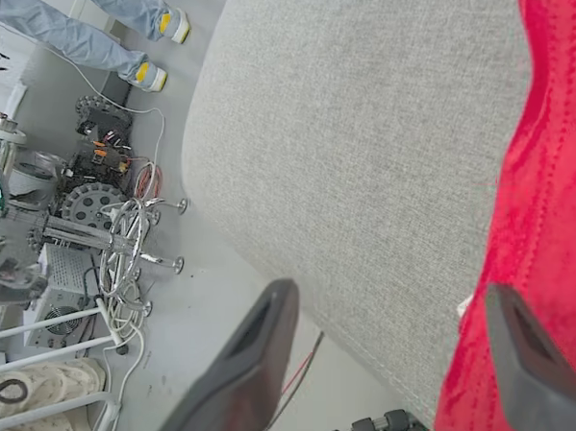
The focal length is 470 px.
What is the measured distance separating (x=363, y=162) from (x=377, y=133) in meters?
0.015

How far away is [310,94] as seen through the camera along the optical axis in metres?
0.278

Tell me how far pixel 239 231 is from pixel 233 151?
0.061 metres

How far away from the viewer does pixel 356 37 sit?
0.815 feet

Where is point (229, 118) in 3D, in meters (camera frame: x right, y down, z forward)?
(-0.042, -0.071, 0.367)

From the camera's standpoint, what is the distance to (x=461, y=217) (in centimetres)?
17.0

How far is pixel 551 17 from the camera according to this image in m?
0.126

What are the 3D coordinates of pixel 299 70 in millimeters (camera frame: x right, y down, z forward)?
(8, -87, 293)

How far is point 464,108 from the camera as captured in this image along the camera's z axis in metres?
0.176

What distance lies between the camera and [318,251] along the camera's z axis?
249 millimetres

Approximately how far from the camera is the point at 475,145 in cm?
16.9

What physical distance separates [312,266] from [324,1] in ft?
0.510

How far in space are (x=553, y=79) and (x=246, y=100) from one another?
246 mm

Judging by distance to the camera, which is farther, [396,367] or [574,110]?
[396,367]

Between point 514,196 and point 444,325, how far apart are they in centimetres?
5.9

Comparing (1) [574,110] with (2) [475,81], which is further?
(2) [475,81]

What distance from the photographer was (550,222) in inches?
4.97

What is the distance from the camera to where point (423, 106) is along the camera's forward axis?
19.6 cm

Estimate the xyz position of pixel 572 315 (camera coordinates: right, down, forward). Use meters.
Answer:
(0.078, 0.027, 0.117)
